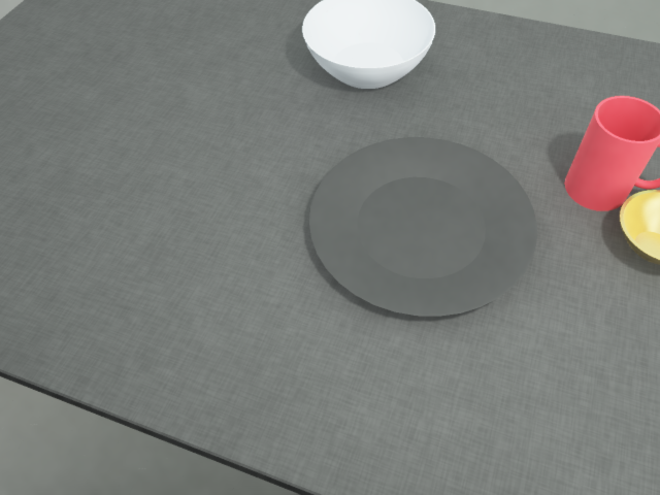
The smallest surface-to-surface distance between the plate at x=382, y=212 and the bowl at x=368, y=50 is 9.5 centimeters.
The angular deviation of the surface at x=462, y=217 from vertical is 90 degrees.
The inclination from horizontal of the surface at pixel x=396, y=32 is 52 degrees.
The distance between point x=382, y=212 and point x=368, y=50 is 32.5 centimeters.
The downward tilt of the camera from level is 55 degrees.
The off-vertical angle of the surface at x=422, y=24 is 24 degrees.
